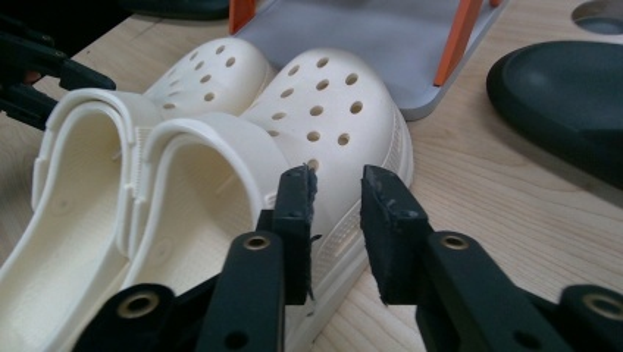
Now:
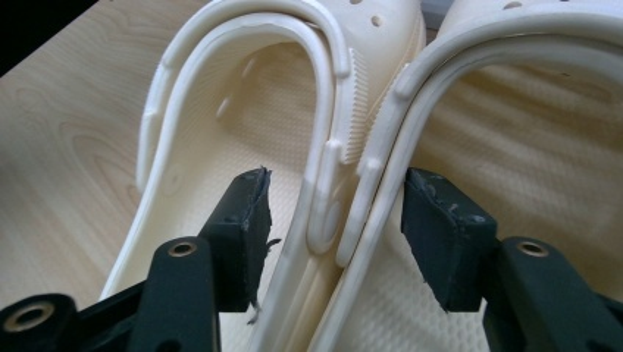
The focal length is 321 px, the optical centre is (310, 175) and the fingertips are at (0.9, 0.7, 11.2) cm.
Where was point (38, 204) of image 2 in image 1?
out of view
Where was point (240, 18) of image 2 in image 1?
[85, 103]
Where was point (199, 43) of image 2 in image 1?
[67, 116]
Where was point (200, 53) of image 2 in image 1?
[69, 122]
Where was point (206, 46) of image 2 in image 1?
[71, 118]
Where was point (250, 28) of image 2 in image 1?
[92, 111]
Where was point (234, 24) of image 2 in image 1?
[83, 106]
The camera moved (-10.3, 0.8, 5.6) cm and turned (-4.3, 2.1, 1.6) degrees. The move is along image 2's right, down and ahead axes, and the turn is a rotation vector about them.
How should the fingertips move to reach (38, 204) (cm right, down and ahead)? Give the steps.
Same point in image 1: out of view, so can't triangulate
Depth ≈ 23.3 cm
Right of the camera ≈ -20.0 cm
Down from the camera ≈ 2.1 cm
From the fingertips = (right, down, depth) − fingertips = (-20.0, 2.1, 23.3) − (0.9, 0.7, 11.2) = (-20.9, 1.4, 12.1) cm
Between the fingers? no
